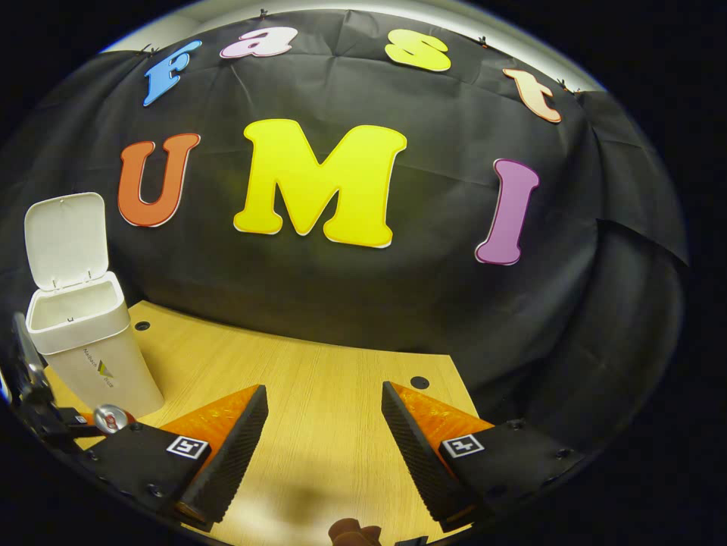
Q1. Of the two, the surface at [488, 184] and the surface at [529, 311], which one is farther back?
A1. the surface at [529, 311]

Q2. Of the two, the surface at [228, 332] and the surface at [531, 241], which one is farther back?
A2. the surface at [228, 332]

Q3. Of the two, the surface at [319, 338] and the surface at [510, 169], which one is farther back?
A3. the surface at [319, 338]

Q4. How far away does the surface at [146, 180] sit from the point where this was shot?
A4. 42.1 cm

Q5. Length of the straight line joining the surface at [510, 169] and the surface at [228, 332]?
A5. 93.5 cm

